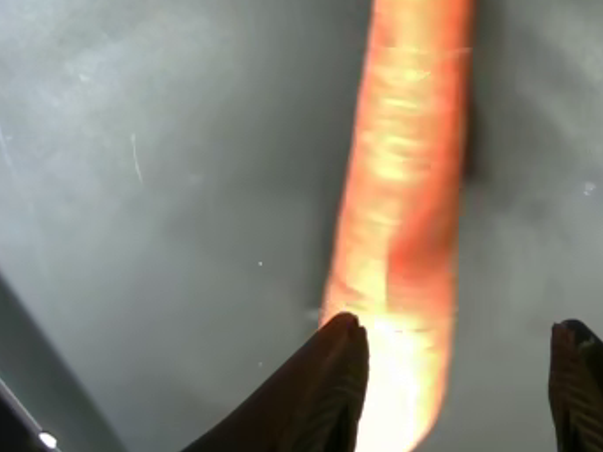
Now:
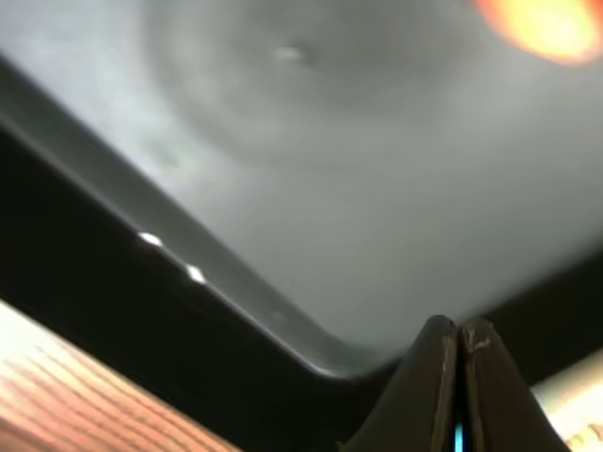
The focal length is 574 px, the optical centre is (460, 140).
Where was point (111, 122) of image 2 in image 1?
[64, 321]
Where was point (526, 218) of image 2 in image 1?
out of view
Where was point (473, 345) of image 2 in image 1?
on the gripper
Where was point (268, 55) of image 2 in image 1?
[288, 313]
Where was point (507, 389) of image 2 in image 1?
on the gripper
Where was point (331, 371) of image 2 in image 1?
out of view
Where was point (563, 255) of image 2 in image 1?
out of view
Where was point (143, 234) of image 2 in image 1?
[41, 434]
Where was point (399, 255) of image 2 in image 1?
out of view
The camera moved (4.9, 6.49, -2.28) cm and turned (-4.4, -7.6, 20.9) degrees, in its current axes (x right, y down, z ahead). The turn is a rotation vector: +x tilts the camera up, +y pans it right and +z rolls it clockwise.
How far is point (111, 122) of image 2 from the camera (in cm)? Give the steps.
In image 1: (64, 321)
Lens distortion: small
Without the rotation = (64, 321) rotated by (4.4, 7.6, -20.9) degrees = (247, 367)
Shift in y = 367 - 122 = 245 px
Pixels from centre = 367 - 140 = 227 px
Depth = (focal length × move down - pixels from centre × move ahead) / shift = (574 × 6.49 - 227 × (-2.28)) / 245 = (3725.26 - (-517.56)) / 245 = 4242.82 / 245 = 17.3 cm
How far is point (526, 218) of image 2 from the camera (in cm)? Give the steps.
In image 1: out of view, so can't triangulate
Depth by eye ≈ 21.0 cm
